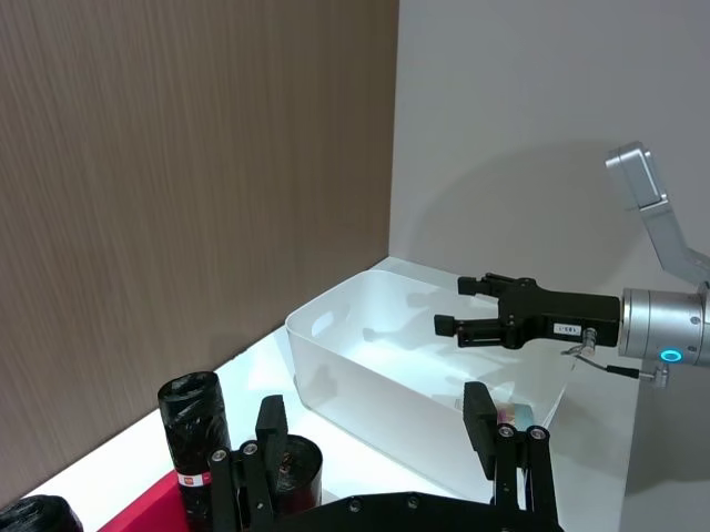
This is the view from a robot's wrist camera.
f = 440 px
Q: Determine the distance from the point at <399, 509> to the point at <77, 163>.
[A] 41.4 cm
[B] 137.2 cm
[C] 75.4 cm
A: A
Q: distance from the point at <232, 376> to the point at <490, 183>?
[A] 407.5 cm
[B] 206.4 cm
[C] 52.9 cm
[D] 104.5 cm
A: C
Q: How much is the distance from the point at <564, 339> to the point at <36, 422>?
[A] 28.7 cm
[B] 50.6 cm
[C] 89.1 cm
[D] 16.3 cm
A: B
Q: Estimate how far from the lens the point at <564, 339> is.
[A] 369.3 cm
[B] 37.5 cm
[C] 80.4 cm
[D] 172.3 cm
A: B
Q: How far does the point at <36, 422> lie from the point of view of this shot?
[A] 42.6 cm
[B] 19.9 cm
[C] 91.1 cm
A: A
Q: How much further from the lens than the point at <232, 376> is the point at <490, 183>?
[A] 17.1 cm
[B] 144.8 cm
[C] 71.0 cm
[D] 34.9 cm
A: A
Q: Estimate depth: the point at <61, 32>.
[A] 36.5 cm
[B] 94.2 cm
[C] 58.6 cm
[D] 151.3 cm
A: A
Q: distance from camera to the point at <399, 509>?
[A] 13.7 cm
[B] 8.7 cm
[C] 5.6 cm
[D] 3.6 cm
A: A
